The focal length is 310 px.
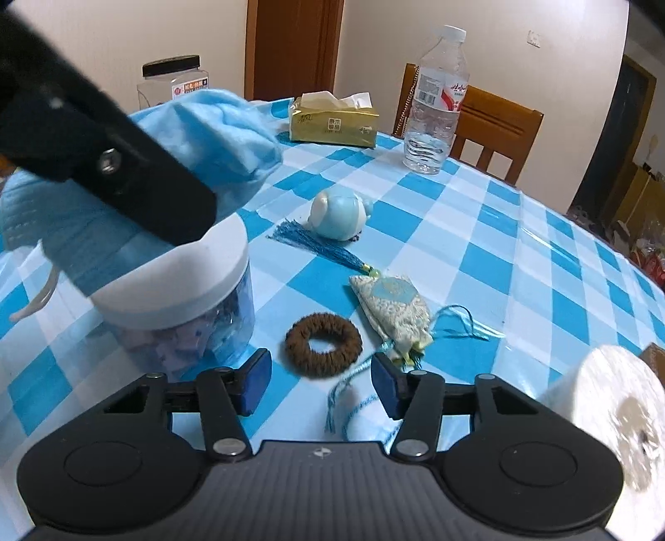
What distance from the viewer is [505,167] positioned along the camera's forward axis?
1620mm

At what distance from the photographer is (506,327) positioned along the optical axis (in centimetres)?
22.7

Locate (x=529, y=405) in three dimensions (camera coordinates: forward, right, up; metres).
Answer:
(0.066, 0.057, -0.033)

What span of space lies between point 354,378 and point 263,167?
0.143 meters

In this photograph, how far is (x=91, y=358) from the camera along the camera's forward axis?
16.9 cm

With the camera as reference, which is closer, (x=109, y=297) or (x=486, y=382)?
(x=486, y=382)

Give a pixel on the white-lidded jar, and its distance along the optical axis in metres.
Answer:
(175,291), 0.131 metres

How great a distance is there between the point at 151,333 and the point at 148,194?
0.312 ft

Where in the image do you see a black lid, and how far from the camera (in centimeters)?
(171, 66), 32.1 centimeters

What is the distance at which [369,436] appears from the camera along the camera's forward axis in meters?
0.162

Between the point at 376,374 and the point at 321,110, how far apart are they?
1.416 ft

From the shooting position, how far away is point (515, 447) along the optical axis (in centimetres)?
5.0

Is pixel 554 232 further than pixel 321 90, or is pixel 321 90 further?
pixel 321 90

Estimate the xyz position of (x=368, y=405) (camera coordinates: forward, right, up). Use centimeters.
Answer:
(17.5, 2.7, -7.2)

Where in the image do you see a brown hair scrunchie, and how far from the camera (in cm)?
(323, 345), 19.9 cm

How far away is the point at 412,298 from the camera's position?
21.4cm

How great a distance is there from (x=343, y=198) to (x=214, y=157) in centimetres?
18.4

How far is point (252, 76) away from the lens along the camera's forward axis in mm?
1261

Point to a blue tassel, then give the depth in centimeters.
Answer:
(324,247), 26.6 centimeters

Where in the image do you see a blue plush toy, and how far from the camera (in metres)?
(339,214), 0.248 metres

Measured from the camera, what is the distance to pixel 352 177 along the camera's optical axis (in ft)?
1.235
